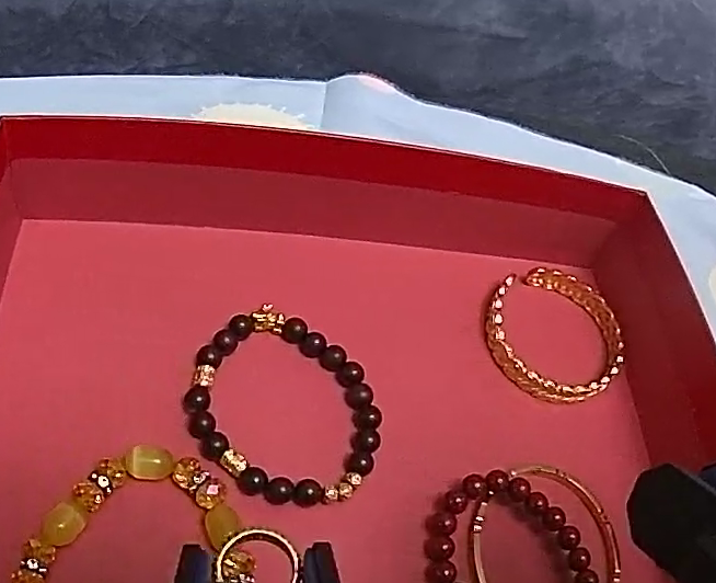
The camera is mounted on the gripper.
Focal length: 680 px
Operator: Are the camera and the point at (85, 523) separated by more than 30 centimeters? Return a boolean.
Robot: False
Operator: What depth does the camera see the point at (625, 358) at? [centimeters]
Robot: 25.6
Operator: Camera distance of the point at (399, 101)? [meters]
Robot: 0.330
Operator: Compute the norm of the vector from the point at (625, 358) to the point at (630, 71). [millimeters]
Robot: 675
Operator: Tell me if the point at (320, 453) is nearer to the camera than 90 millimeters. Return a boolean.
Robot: False
